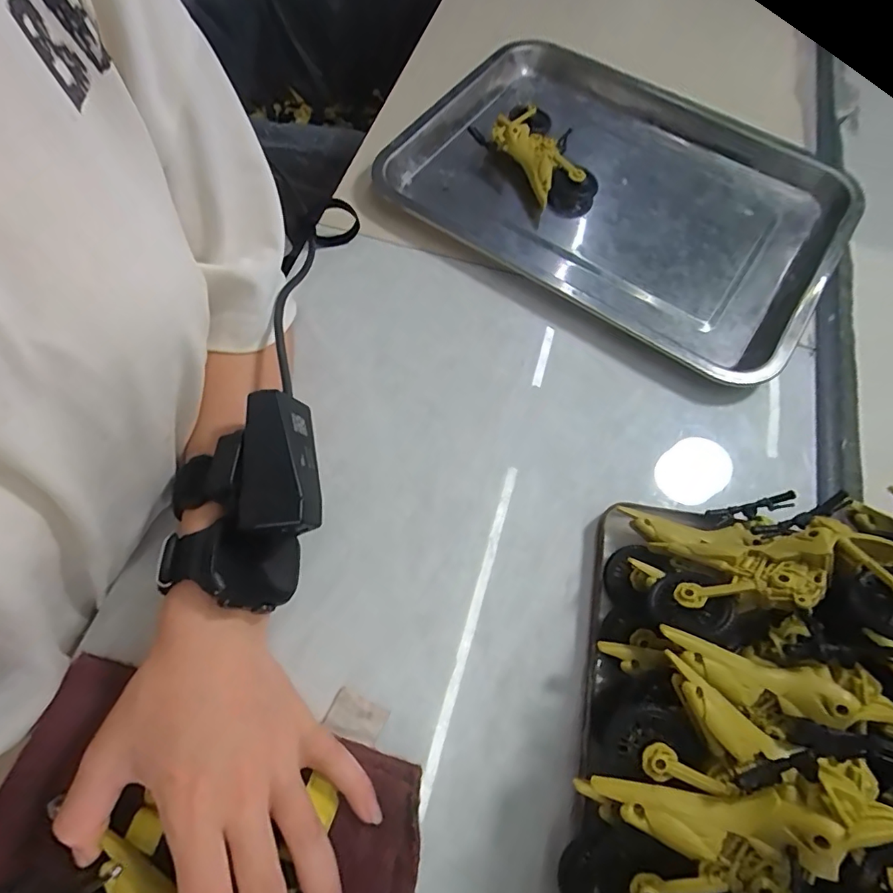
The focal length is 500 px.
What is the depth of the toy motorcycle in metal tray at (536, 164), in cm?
42.5
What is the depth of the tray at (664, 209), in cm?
42.3
